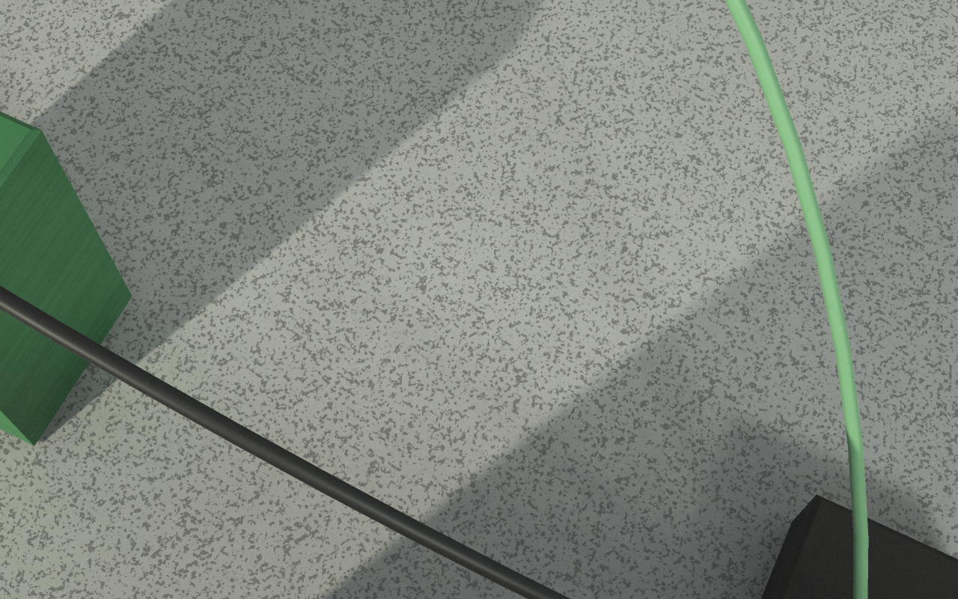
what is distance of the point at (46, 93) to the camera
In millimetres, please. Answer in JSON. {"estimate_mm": 544}
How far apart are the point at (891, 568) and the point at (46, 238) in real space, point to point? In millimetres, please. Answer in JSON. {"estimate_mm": 289}
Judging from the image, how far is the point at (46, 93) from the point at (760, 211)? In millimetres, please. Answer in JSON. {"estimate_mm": 289}
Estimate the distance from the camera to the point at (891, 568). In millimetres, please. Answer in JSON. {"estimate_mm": 431}
